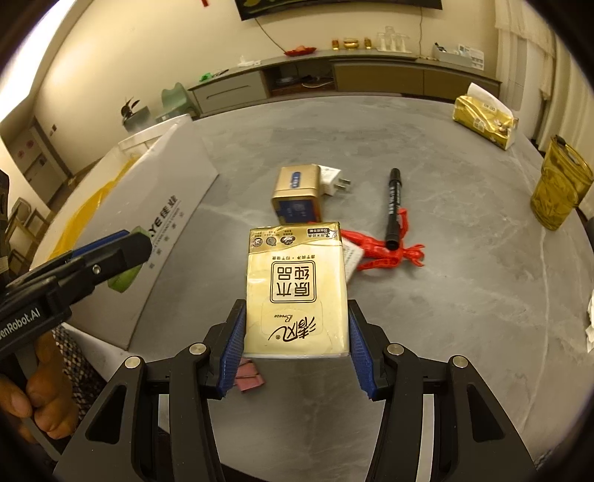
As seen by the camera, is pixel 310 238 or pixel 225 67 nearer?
pixel 310 238

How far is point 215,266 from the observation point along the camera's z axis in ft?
0.828

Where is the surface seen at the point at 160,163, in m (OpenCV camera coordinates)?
(-0.171, -0.104, 0.243)

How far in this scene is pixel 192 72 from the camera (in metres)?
1.501

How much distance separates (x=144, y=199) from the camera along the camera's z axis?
22.8cm

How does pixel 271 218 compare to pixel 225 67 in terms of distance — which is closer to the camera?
pixel 271 218

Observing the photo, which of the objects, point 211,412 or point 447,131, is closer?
point 211,412

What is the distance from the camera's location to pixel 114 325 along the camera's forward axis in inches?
7.50

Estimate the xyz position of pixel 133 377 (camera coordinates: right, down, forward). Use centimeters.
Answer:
(-5.4, 4.5, 5.3)

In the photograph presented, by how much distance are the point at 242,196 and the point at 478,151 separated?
0.407m

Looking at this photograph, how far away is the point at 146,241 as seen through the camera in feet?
0.388

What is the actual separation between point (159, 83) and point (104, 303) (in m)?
2.509

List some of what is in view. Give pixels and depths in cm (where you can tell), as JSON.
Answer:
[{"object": "red string", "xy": [386, 252]}, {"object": "gold box", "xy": [297, 196], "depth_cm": 22.0}, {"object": "white plug", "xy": [334, 182], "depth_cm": 26.8}, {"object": "black marker", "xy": [393, 207], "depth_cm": 21.7}, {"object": "cream tissue pack", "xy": [297, 281], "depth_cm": 12.1}, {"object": "grey table", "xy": [463, 278], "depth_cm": 17.8}]

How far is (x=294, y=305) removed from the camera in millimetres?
114

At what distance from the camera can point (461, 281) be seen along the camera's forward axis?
0.177 metres

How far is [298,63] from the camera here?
1.381 meters

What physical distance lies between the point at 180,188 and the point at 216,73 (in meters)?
1.860

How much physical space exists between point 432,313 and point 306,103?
0.527 metres
